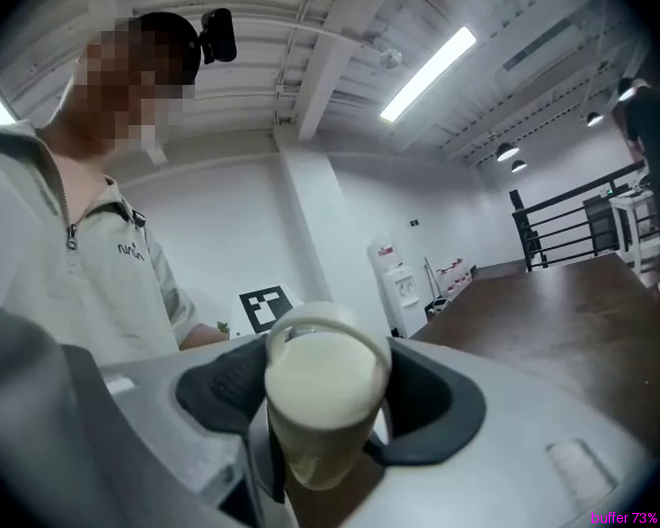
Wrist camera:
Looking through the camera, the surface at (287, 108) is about 141 centimeters away.
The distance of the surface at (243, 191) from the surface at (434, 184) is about 312 centimeters.
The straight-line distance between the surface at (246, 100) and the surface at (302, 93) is 55 centimeters.
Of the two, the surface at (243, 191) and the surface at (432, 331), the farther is the surface at (243, 191).
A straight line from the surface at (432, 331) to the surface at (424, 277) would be 195 centimeters long.
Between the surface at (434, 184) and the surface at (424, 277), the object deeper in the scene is the surface at (434, 184).
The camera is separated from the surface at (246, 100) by 114 centimeters.
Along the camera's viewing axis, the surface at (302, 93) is 119 centimeters out.
